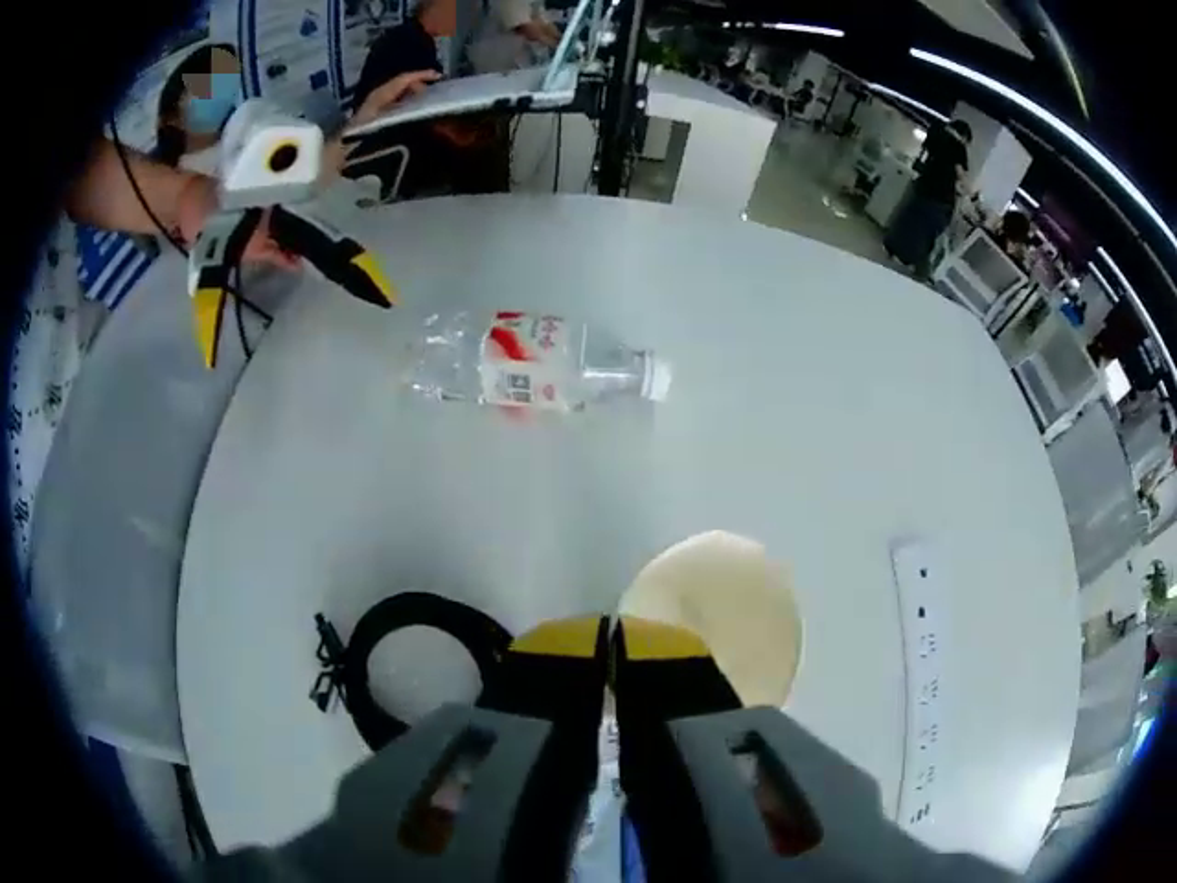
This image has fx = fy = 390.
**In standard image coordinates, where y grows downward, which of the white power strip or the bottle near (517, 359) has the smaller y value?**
the bottle

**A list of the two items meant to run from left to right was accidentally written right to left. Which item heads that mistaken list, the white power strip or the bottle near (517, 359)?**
the white power strip

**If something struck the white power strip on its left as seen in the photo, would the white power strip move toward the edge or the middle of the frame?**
the edge

